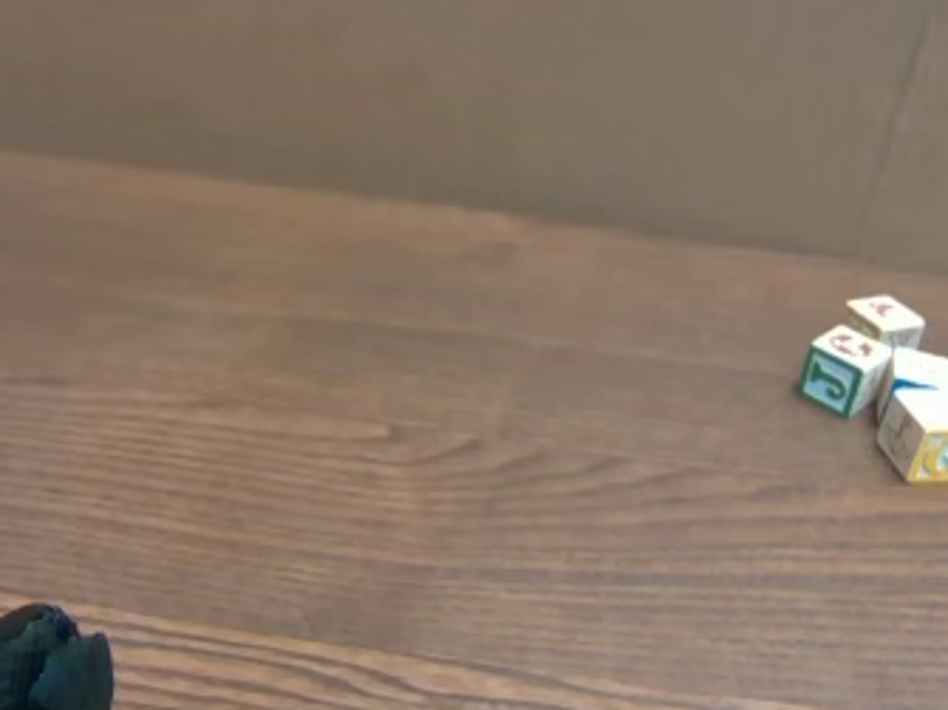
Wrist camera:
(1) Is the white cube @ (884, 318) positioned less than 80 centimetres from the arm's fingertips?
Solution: yes
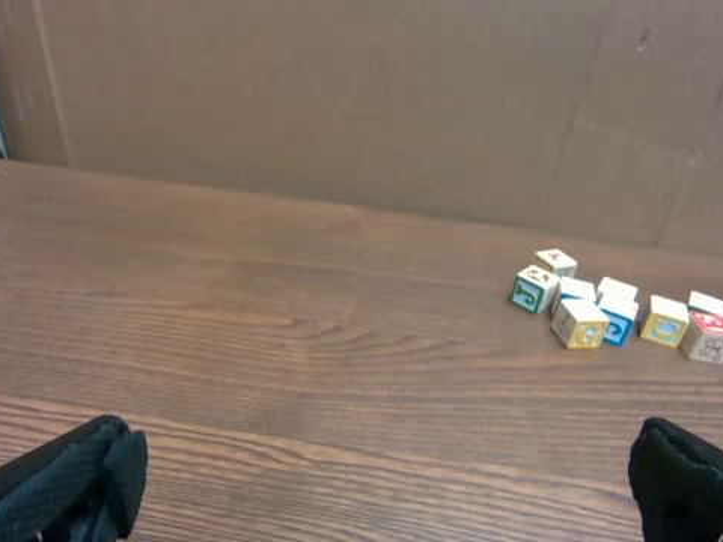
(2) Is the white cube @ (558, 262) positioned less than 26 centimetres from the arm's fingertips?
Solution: no
